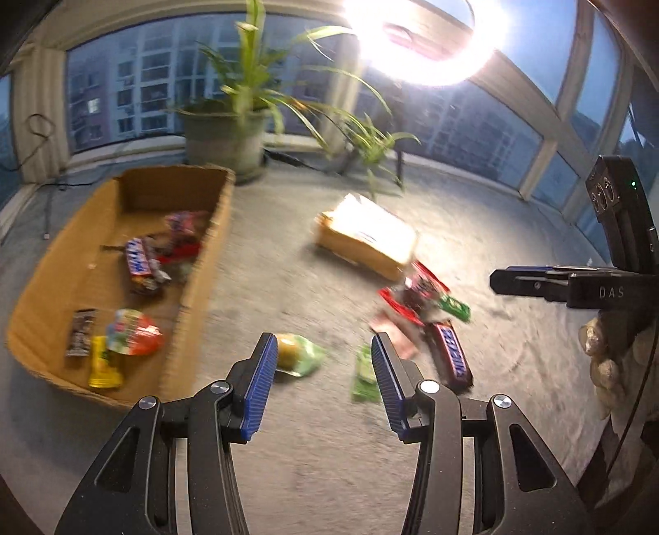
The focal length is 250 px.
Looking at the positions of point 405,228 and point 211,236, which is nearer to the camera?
point 211,236

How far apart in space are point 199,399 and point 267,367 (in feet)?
0.108

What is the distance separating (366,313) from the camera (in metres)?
0.246

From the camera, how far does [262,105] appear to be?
0.980ft

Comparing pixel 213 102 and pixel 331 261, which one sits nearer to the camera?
pixel 331 261

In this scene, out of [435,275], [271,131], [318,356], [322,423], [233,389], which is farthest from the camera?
[271,131]

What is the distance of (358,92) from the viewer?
43.5 cm

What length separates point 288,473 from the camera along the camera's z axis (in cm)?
13.3

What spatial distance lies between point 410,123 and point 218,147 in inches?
19.69

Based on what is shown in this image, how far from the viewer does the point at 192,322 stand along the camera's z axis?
0.149 m

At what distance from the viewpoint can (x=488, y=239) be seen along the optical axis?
43.4cm

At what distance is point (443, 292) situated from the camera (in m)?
0.272

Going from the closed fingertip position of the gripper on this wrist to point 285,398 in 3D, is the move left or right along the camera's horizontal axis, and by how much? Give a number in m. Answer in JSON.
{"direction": "left", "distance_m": 0.030}

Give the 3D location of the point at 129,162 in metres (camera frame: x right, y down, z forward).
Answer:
(-0.401, -0.227, 0.366)

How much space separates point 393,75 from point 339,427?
0.495 m

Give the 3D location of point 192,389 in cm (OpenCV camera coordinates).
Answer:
(-9.8, 8.6, 15.5)

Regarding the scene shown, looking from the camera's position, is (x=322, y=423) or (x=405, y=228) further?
(x=405, y=228)

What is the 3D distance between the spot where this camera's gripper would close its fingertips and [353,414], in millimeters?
88

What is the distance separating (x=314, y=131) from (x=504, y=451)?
341 mm

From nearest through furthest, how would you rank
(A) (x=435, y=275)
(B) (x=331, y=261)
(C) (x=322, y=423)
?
(C) (x=322, y=423)
(B) (x=331, y=261)
(A) (x=435, y=275)

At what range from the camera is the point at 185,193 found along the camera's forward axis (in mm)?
270

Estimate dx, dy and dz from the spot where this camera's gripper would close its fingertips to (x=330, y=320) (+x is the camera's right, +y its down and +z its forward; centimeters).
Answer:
(0.5, 0.9, 10.0)

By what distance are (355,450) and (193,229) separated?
0.773 feet

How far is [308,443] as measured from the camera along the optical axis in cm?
15.2

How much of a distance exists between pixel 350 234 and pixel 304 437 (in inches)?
8.06

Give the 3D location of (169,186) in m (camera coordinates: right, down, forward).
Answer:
(-0.194, -0.109, 0.260)

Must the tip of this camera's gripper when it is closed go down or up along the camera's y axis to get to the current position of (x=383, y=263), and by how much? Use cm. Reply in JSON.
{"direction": "up", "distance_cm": 4.6}
